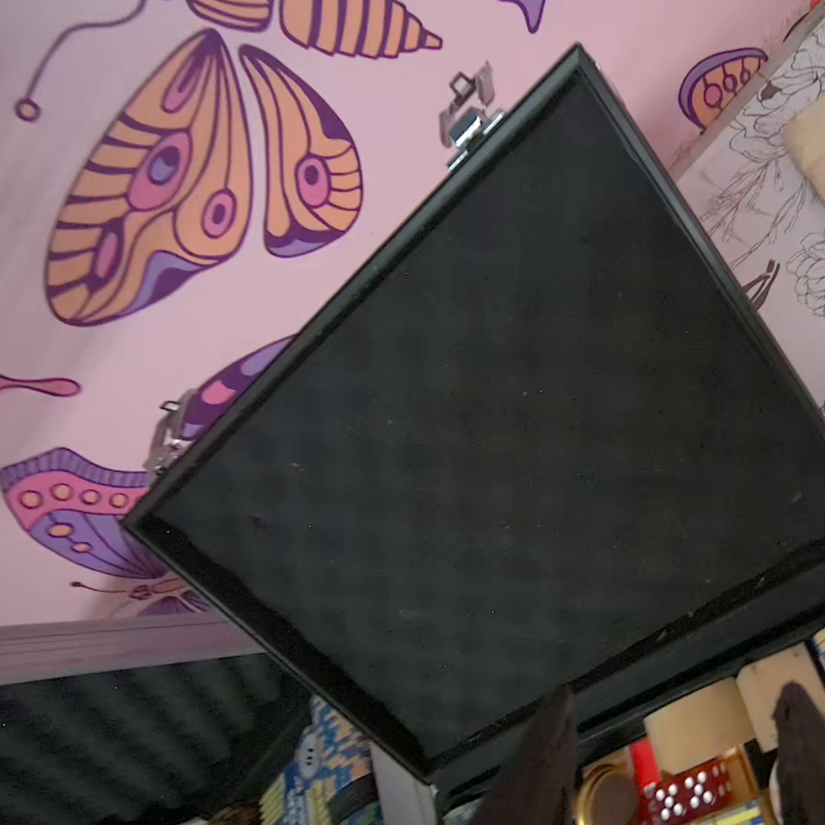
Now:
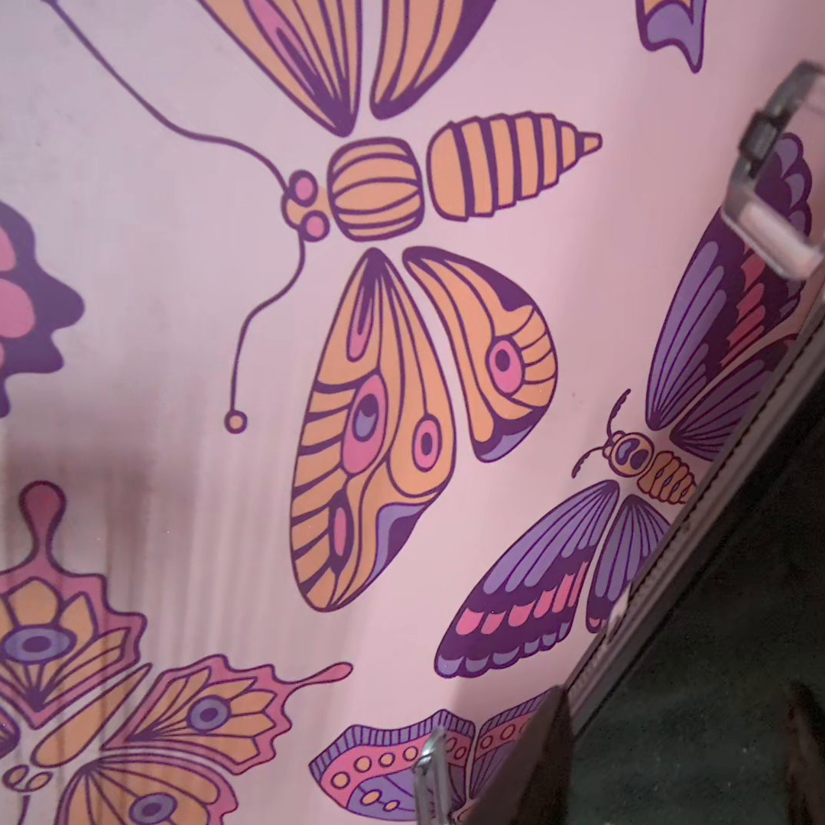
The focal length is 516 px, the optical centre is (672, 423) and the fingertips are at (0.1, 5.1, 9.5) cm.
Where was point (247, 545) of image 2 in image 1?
[1, 226]
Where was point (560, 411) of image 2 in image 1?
[354, 240]
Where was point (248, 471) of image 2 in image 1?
[25, 159]
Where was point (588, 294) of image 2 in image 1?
[402, 154]
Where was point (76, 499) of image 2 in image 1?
out of view
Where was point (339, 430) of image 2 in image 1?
[134, 164]
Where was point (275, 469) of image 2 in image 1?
[55, 169]
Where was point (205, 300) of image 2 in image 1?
out of view
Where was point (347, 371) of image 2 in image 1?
[157, 118]
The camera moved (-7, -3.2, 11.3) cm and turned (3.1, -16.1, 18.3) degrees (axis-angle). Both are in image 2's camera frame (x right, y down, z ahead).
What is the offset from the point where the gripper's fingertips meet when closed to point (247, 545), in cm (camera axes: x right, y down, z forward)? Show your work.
Same point in image 1: (1, 226)
Lens distortion: small, but non-square pixels can throw off triangulation
Depth by eye ≈ 24.8 cm
Right of the camera ≈ -20.5 cm
Down from the camera ≈ 5.5 cm
From the fingertips = (right, down, depth) - fingertips = (-20.5, 5.5, 24.8) - (0.1, 5.1, 9.5) = (-20.6, 0.4, 15.3) cm
Between the fingers? no
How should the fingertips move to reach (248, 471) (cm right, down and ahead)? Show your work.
Same point in image 1: (25, 159)
Lens distortion: small, but non-square pixels can throw off triangulation
Depth by eye ≈ 23.3 cm
Right of the camera ≈ -19.2 cm
Down from the camera ≈ 2.0 cm
From the fingertips = (right, down, depth) - fingertips = (-19.2, 2.0, 23.3) - (0.1, 5.1, 9.5) = (-19.3, -3.1, 13.8) cm
Between the fingers? no
